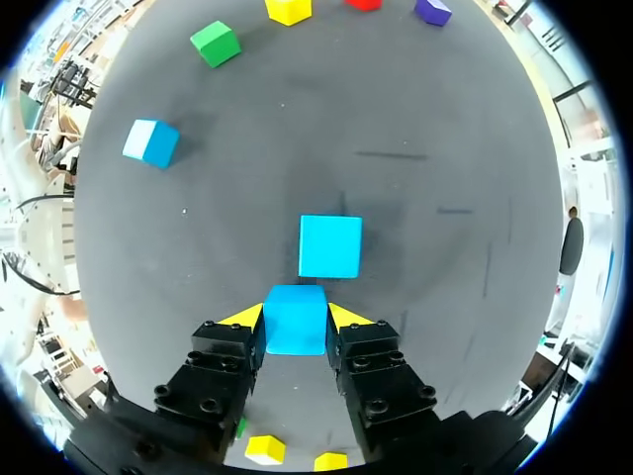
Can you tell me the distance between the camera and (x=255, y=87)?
12.4 centimetres

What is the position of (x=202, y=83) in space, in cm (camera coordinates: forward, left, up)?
(12.7, 8.4, 12.3)

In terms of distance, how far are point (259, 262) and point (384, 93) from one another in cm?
14.5

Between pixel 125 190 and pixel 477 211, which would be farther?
pixel 125 190

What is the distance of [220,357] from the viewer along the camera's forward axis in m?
0.063

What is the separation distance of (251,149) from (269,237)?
58 mm

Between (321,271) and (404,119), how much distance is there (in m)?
0.114

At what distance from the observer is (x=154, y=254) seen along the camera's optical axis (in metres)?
0.136

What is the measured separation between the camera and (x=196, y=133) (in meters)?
0.129

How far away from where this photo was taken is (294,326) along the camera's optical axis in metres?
0.089

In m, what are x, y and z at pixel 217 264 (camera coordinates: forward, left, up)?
(0.131, 0.058, -0.023)

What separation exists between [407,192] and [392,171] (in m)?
0.016

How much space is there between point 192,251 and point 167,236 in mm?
26

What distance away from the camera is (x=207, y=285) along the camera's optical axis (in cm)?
13.3

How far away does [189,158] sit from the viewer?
0.130m

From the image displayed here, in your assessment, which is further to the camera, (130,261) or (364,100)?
(130,261)

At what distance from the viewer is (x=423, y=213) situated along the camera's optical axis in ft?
0.388

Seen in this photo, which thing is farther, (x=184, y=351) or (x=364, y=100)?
(x=184, y=351)

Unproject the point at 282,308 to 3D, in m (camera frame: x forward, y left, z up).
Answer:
(0.091, 0.010, -0.035)

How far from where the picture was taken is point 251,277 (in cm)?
12.9

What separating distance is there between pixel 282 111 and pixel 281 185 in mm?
52
